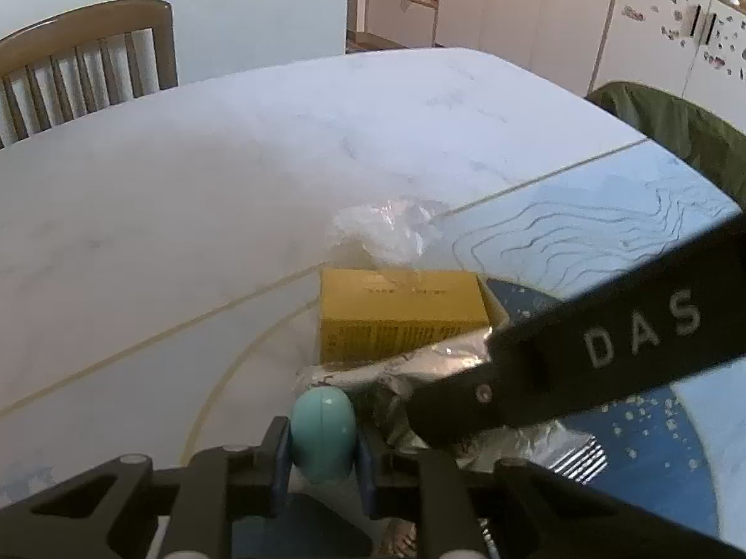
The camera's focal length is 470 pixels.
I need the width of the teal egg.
~18 mm.
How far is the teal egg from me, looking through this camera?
~124 mm.
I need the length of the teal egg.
~26 mm.
